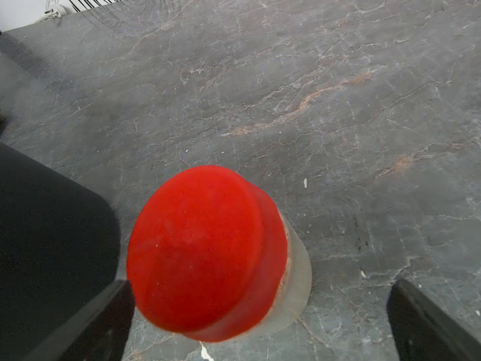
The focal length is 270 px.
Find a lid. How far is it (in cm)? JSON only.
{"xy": [207, 252], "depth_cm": 10.7}
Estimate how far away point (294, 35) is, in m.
0.351
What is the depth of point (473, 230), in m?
0.195
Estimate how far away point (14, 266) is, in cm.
20.2
